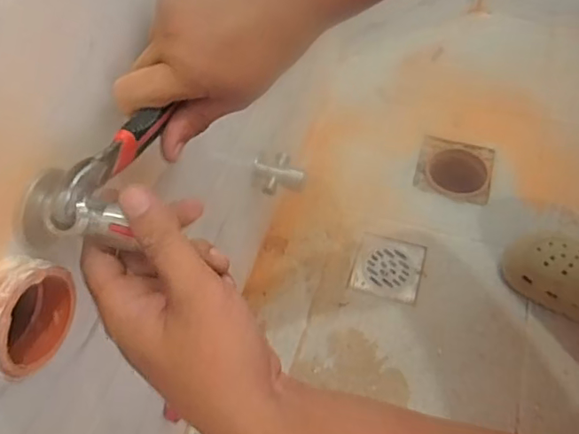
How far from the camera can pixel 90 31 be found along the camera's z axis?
30.8 cm

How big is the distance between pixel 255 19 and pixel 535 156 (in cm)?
74.6

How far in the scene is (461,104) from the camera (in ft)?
3.322

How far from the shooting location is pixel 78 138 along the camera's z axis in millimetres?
319

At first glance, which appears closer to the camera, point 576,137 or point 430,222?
point 430,222

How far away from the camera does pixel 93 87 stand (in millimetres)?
319

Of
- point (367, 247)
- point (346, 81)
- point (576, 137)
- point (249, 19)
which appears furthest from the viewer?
point (346, 81)

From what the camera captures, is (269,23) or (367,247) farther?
(367,247)

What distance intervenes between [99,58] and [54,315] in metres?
0.155

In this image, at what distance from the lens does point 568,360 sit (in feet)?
2.264

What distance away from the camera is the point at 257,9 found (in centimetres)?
30.8

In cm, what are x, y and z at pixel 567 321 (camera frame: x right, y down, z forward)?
(39.1, 14.8, 72.1)

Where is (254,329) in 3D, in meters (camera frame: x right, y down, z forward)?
(-0.017, 0.056, 0.261)

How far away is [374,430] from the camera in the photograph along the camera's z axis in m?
0.286

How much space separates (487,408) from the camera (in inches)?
26.46

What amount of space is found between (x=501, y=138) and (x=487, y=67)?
190mm

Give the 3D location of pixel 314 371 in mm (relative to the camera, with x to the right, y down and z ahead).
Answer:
(34, 209, 710)

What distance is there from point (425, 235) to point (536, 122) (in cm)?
35.9

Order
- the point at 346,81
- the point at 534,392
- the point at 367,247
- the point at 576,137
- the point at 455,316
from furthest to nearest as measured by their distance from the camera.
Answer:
the point at 346,81 → the point at 576,137 → the point at 367,247 → the point at 455,316 → the point at 534,392

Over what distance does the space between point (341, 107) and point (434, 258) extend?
370 mm

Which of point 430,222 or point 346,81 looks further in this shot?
point 346,81

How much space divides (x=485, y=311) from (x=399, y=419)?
0.497 metres

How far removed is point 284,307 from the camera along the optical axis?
771mm
